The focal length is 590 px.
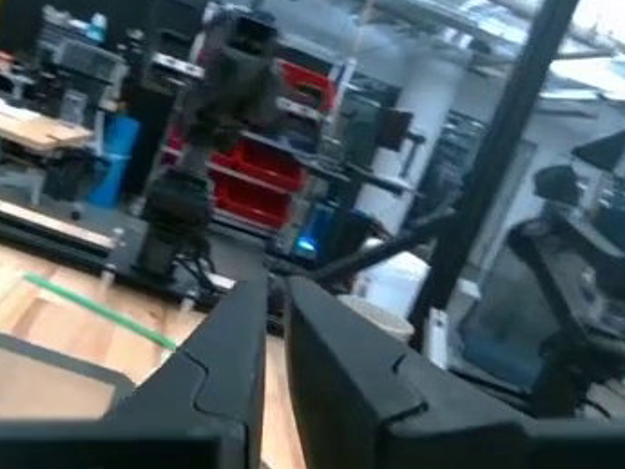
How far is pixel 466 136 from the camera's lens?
470.9 cm

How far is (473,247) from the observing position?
81.0 centimetres

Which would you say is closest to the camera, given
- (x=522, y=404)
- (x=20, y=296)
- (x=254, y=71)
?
(x=254, y=71)

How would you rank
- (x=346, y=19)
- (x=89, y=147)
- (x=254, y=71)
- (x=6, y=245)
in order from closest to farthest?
(x=254, y=71), (x=6, y=245), (x=89, y=147), (x=346, y=19)

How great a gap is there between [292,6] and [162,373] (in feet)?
16.459

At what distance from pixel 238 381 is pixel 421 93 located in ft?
16.738

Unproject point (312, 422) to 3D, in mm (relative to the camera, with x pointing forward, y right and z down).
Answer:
(88, 0, 27)

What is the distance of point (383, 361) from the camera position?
7.5 cm

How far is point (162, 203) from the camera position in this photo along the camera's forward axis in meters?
0.719

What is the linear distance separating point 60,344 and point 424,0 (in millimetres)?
4851

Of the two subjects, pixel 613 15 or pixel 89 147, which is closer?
pixel 89 147

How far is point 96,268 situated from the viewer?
72.4 centimetres

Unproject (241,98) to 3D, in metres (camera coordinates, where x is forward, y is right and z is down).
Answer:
(0.532, -0.066, -0.125)

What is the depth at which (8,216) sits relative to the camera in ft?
2.476

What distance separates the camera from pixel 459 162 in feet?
15.051

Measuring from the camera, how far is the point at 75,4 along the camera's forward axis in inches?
164.42

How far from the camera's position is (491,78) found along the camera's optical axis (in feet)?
16.078

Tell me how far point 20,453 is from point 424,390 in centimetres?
4.6

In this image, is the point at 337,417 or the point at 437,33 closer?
the point at 337,417

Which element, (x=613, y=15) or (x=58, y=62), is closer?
(x=58, y=62)

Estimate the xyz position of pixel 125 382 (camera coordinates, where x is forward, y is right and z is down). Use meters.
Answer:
(0.515, -0.168, 0.134)

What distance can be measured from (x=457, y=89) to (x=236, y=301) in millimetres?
5088

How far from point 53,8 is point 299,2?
1.949m
